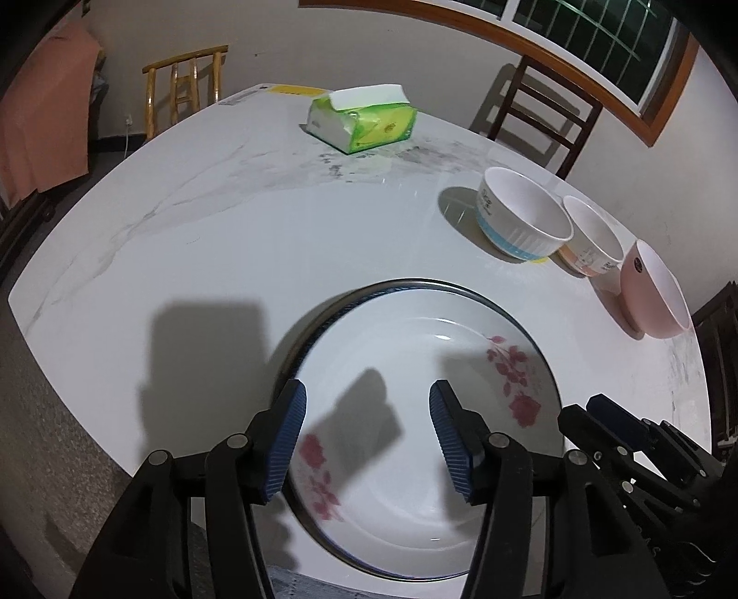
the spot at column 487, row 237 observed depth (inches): 10.6
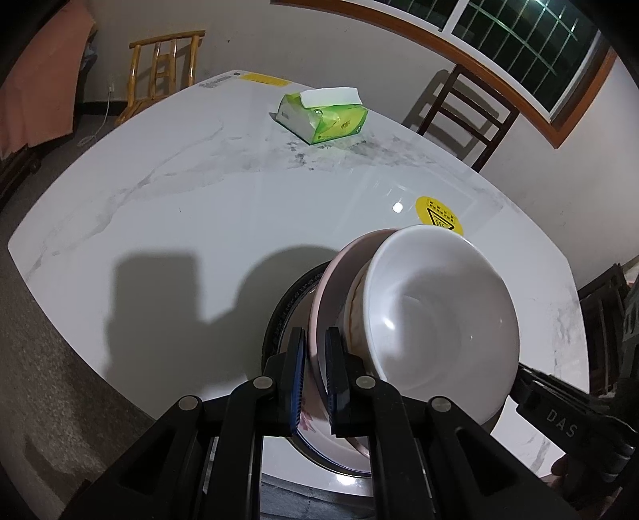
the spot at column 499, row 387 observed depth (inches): 4.2
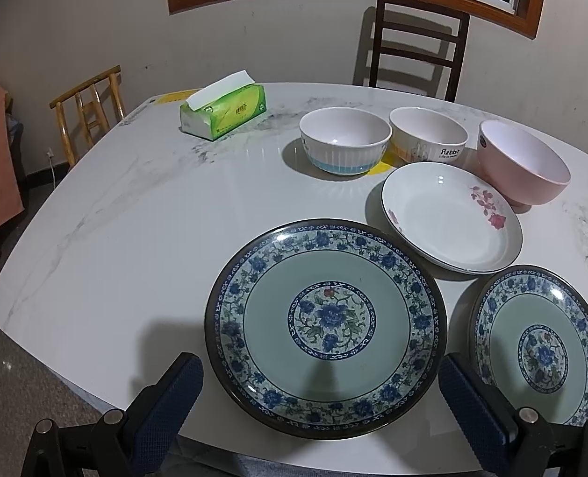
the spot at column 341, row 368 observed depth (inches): 8.0
